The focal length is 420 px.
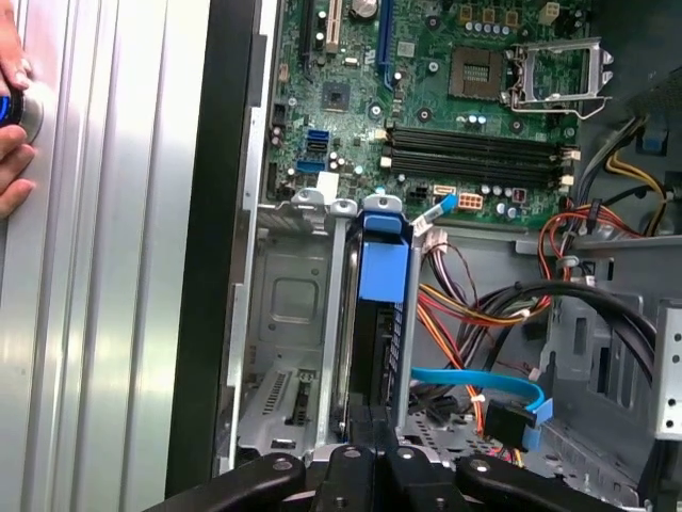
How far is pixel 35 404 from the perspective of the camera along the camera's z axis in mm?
343

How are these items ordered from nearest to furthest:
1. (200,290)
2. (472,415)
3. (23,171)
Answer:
1. (200,290)
2. (472,415)
3. (23,171)

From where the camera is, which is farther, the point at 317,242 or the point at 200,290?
the point at 317,242

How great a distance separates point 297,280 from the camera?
34.6cm

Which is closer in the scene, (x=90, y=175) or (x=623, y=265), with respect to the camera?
(x=623, y=265)

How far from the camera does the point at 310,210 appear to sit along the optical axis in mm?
210

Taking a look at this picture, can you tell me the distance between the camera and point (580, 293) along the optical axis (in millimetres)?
267

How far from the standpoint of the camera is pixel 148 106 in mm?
346

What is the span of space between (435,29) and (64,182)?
327mm

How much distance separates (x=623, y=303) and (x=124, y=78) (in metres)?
0.400

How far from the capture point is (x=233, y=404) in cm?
18.2

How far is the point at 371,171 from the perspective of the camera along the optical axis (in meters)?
0.333

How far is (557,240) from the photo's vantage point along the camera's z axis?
1.104 feet

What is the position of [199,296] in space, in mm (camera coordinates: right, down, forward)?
(-59, 14, 175)

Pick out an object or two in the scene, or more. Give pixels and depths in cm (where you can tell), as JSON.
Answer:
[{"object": "disk", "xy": [370, 353], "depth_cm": 19.7}, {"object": "blue data cable", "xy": [481, 382]}]

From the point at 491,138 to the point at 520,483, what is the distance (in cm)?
28.6

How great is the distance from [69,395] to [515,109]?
0.431 metres

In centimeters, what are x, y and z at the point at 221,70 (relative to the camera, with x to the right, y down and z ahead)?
(-5.0, -8.0, 17.5)
